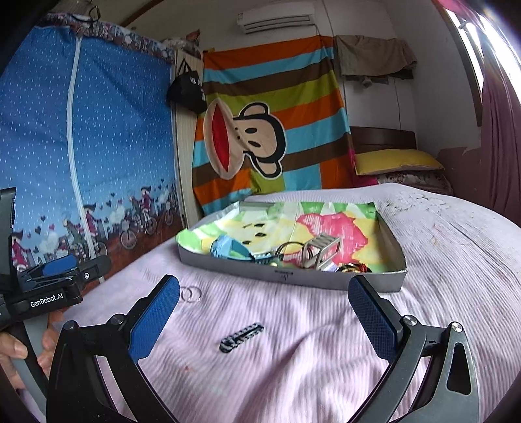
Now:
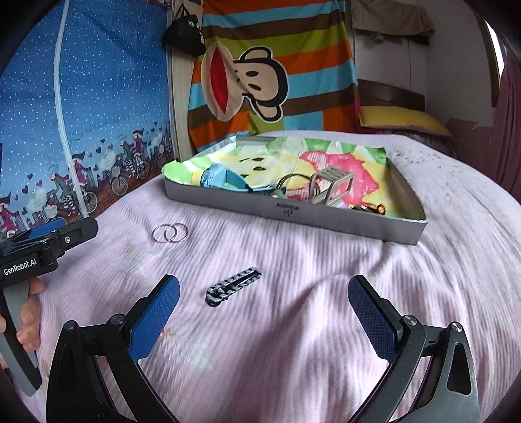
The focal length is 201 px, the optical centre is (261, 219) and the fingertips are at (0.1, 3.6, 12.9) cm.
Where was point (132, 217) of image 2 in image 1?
[150, 278]
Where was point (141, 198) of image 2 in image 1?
[157, 261]
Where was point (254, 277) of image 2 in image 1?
[258, 330]
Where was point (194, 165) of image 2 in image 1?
[202, 232]
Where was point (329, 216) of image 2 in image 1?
[319, 278]
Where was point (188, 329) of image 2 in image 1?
[207, 368]
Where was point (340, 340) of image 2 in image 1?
[326, 374]
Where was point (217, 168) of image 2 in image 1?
[223, 239]
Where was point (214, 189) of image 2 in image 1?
[222, 259]
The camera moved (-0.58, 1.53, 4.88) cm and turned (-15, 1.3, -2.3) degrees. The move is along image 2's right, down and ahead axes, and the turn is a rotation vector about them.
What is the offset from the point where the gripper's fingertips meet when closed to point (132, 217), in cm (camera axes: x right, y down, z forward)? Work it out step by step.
Match in image 1: (150, 278)
Lens distortion: too large to triangulate
Depth ~ 22.4 cm
Right of the camera ~ -17.1 cm
Down from the camera ~ -0.3 cm
From the fingertips = (right, down, depth) - fingertips = (-17.1, -0.3, 22.4) - (0.1, 3.6, 12.9) = (-17.2, -3.9, 9.5) cm
Between the fingers? no
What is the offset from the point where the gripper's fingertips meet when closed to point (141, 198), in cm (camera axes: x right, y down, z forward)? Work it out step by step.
Match in image 1: (157, 261)
Lens distortion: too large to triangulate
Depth ~ 25.5 cm
Right of the camera ~ -17.7 cm
Down from the camera ~ -3.1 cm
From the fingertips = (right, down, depth) - fingertips = (-17.7, -3.1, 25.5) - (0.1, 3.6, 12.9) = (-17.8, -6.7, 12.6) cm
Between the fingers? no
